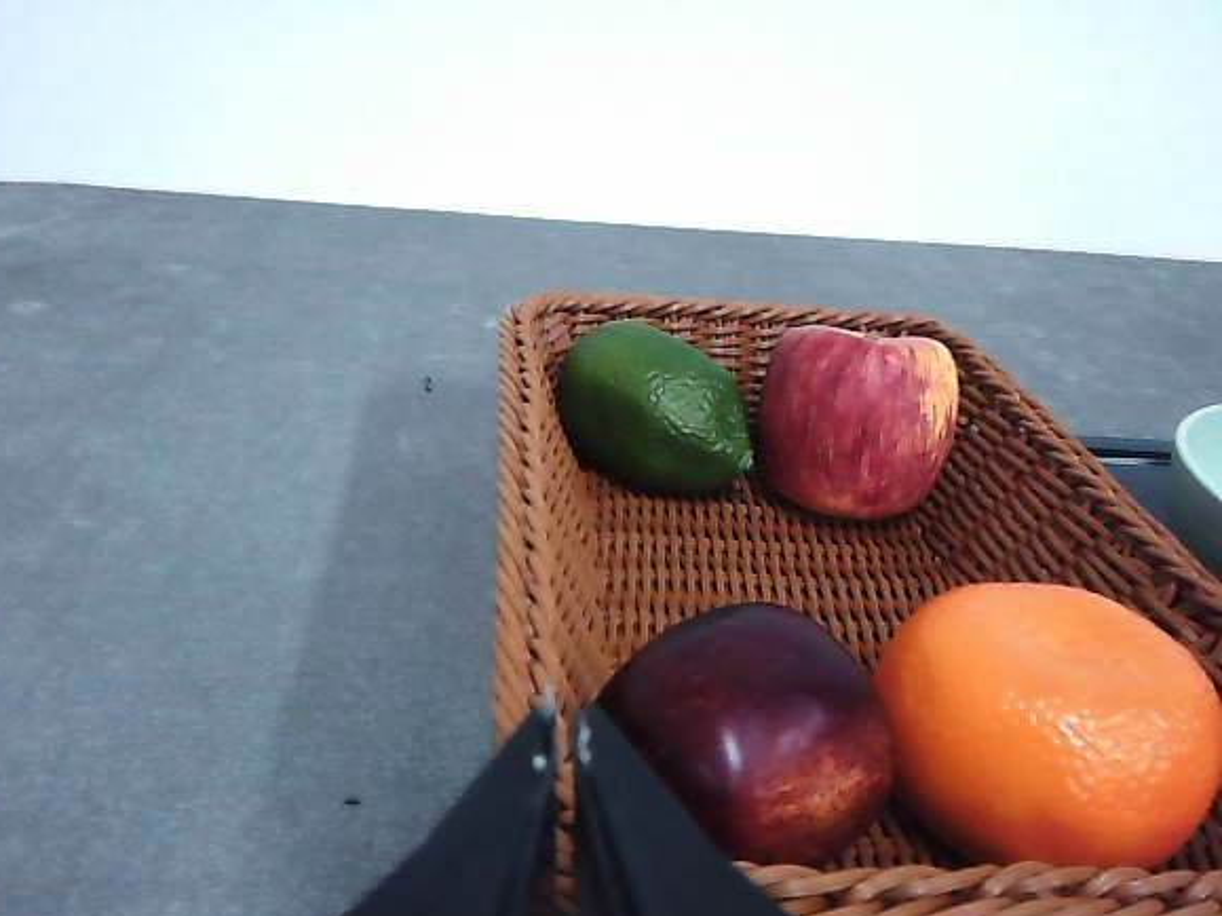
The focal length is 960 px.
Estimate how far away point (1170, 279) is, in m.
0.714
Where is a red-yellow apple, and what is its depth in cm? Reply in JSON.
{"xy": [857, 418], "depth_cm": 33.1}
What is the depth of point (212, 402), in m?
0.432
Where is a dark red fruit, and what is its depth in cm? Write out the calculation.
Position in the image: (758, 731)
Edge pixels: (679, 624), (857, 836)
Span in pixels = √((857 - 679)² + (836 - 624)²) = 277 px
Real span ≈ 5.8 cm
Depth = focal length · real span / span in pixels = 960 · 5.8 / 277 = 20.1 cm
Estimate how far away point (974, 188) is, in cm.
71.9
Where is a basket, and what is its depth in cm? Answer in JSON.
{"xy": [718, 558], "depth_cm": 34.3}
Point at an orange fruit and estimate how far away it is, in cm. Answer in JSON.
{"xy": [1047, 720], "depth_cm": 20.7}
